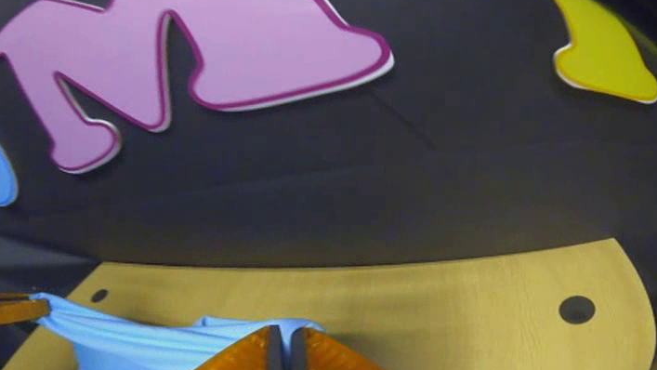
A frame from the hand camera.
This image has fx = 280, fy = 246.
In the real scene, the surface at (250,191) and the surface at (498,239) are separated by 347 mm, point to point.
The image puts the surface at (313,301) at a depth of 384 mm.
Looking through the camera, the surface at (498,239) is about 342 mm away.
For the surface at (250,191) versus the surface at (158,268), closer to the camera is the surface at (250,191).
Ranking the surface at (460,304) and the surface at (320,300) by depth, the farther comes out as the surface at (320,300).
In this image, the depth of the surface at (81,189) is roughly 288 mm.
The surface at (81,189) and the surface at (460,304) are 574 mm apart.
